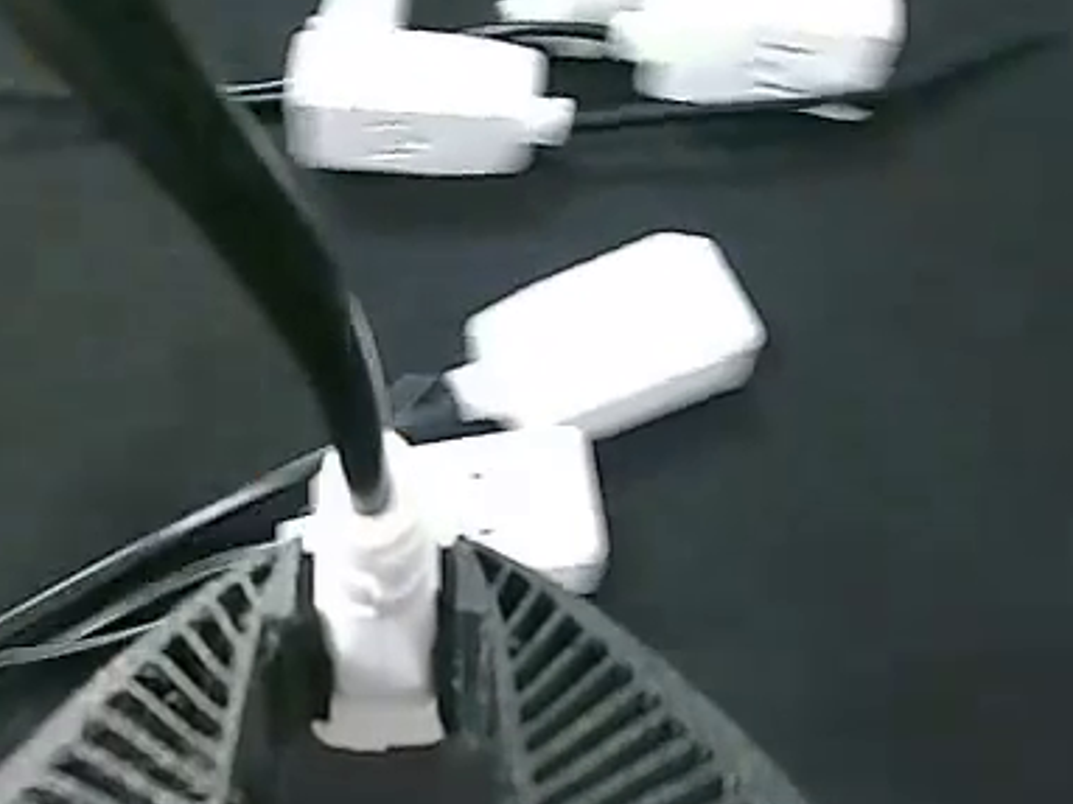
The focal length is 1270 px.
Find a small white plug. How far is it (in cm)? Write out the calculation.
Position in the image: (648, 329)
Endpoints: (460, 405), (744, 291)
Apparent size = sqrt((744 - 460)^2 + (405 - 291)^2) = 306 px
True size ≈ 6.2 cm
Distance from the camera = focal length * true size / apparent size = 1270 * 6.2 / 306 = 25.7 cm
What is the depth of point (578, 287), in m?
0.261
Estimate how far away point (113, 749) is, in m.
0.101
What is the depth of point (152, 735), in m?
0.102
